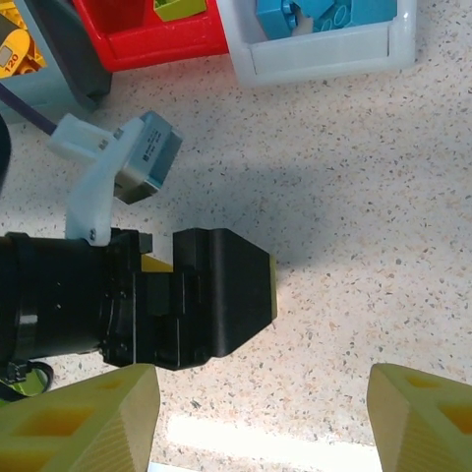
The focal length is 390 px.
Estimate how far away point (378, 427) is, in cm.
8.7
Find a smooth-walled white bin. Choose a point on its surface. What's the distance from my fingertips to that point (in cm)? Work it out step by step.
Where the fingertips would meet: at (262, 382), depth ≈ 9.3 cm
Smooth-walled white bin: at (381, 46), depth ≈ 24.0 cm
Ahead = object depth - fingertip depth = 24.0 - 9.3 = 14.7 cm
Right of the fingertips ≈ 7.6 cm
Down from the fingertips ≈ -15.6 cm
Total distance = √(ahead² + right² + down²) = √(14.7² + 7.6² + (-15.6)²) = 22.7 cm
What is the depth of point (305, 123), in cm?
29.0
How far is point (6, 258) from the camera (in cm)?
15.2
